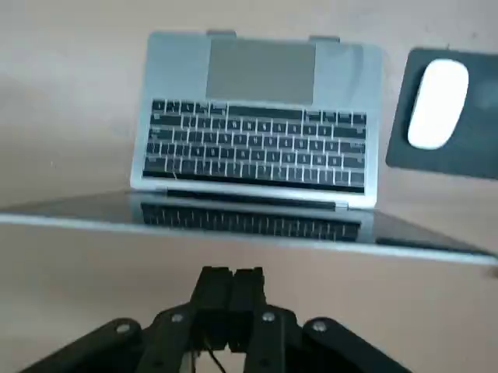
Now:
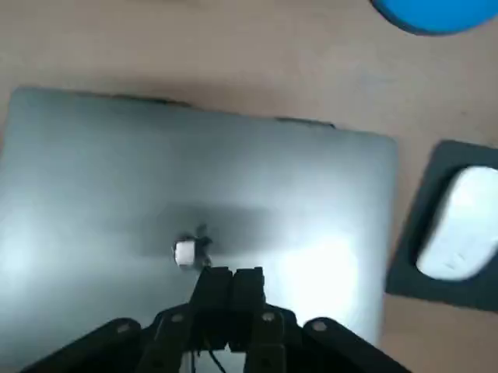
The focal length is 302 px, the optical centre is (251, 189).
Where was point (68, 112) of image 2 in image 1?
[179, 42]
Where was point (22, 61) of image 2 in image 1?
[149, 19]
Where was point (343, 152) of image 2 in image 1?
[347, 54]
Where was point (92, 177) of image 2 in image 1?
[194, 78]
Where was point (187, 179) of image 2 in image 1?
[251, 75]
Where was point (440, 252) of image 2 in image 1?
[420, 123]
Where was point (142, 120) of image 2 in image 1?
[222, 44]
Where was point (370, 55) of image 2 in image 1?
out of view
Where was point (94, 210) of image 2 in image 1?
[196, 96]
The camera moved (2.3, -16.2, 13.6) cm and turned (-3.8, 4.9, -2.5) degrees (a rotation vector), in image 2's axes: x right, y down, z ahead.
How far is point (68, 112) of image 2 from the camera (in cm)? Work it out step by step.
Same point in image 1: (179, 42)
Lens distortion: small
With the camera's turn undone = (179, 42) rotated by (3.8, -4.9, 2.5) degrees = (155, 9)
Shift in y = 9 - 112 = -103 px
Pixels from centre = 9 - 189 = -180 px
Depth = (focal length * move down - pixels from centre * move ahead) / shift = (302 * (-16.2) - (-180) * 13.6) / (-103) = (-4892.4 - (-2448)) / (-103) = -2444.4 / (-103) = 23.7 cm
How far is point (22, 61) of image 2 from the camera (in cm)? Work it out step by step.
Same point in image 1: (149, 19)
Lens distortion: small
With the camera's turn undone = (149, 19) rotated by (3.8, -4.9, 2.5) degrees = (123, -20)
Shift in x = 123 - 22 = 101 px
Pixels from centre = 123 - 251 = -128 px
Depth = (focal length * move right - pixels from centre * move ahead) / shift = (302 * 2.3 - (-128) * 13.6) / 101 = (694.6 - (-1740.8)) / 101 = 2435.4 / 101 = 24.1 cm
